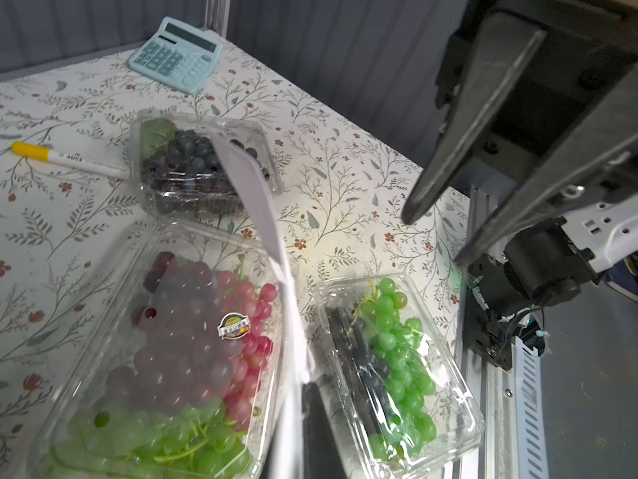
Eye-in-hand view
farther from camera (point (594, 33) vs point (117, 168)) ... point (117, 168)
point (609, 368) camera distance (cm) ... 51.4
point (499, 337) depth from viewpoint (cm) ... 44.0
